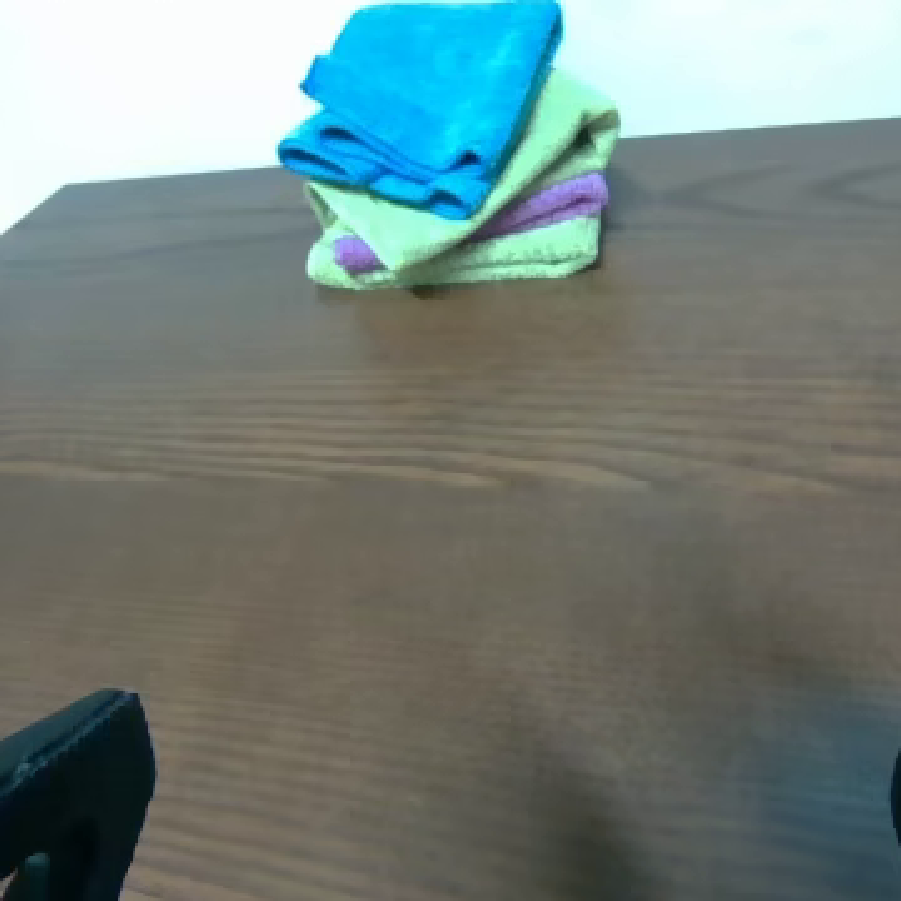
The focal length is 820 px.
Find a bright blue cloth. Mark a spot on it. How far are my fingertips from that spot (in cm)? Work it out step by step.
Where the fingertips would meet: at (509, 739), depth ≈ 9.5 cm
Bright blue cloth: at (424, 83), depth ≈ 42.9 cm
Forward = object depth − fingertip depth = 42.9 − 9.5 = 33.4 cm
Right of the fingertips ≈ -4.9 cm
Down from the fingertips ≈ -22.9 cm
Straight-line distance = √(forward² + right² + down²) = √(33.4² + (-4.9)² + (-22.9)²) = 40.8 cm
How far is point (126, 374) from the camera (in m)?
0.447
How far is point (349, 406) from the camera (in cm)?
39.2
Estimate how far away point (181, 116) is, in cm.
65.0
